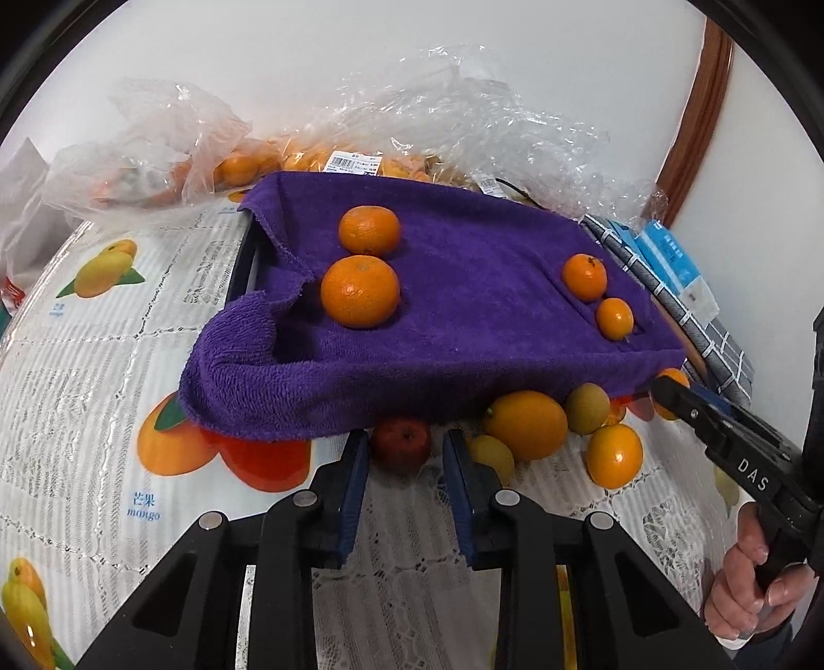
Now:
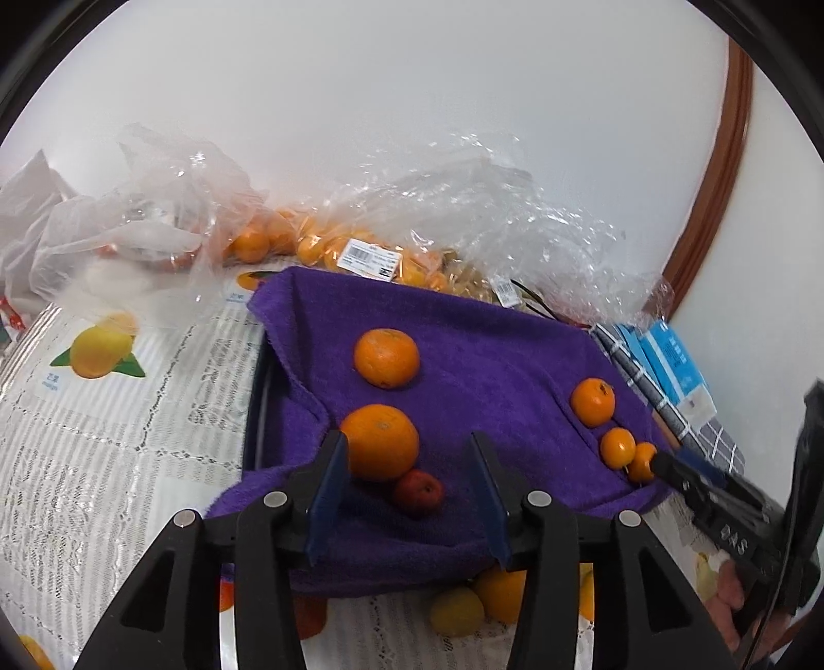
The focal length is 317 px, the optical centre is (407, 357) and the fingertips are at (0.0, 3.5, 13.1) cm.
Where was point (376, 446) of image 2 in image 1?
[355, 284]
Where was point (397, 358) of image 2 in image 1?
[378, 224]
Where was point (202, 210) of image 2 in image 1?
[190, 129]
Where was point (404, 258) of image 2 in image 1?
[385, 160]
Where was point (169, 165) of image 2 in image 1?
[157, 103]
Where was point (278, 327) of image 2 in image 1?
[265, 210]
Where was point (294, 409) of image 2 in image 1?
[282, 273]
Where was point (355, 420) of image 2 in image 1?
[336, 266]
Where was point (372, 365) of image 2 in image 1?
[354, 234]
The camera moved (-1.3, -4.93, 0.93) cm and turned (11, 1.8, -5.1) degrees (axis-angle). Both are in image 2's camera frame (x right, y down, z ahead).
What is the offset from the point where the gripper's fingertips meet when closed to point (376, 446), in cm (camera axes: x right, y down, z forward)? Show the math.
Match in image 1: (355, 284)
Lens distortion: small
With the camera's turn undone = (355, 284) rotated by (-11, -1.8, 5.1) degrees = (350, 341)
Disparity in y = 341 - 446 = -105 px
Pixels from centre = 341 - 357 = -16 px
Depth = (focal length × move down - pixels from centre × move ahead) / disparity = (317 × (-4.93) - (-16) × 0.93) / (-105) = (-1562.81 - (-14.88)) / (-105) = -1547.93 / (-105) = 14.7 cm
Right of the camera ≈ -1.5 cm
Down from the camera ≈ 4.3 cm
From the fingertips = (right, down, depth) - fingertips = (-1.5, 4.3, 14.7) - (0.0, 3.5, 13.1) = (-1.5, 0.8, 1.6) cm
Would the fingertips close on that exact spot? maybe
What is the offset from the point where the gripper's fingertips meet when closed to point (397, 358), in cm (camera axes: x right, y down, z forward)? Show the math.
Match in image 1: (378, 224)
Lens distortion: too large to triangulate
Depth by eye ≈ 19.3 cm
Right of the camera = (x - centre x) × depth / focal length = (397 - 407) × 19.3 / 317 = -0.6 cm
Down from the camera = (y - centre y) × depth / focal length = (358 - 357) × 19.3 / 317 = 0.1 cm
From the fingertips = (right, down, depth) - fingertips = (-0.6, 0.1, 19.3) - (0.0, 3.5, 13.1) = (-0.6, -3.4, 6.2) cm
Would the fingertips close on that exact spot? no
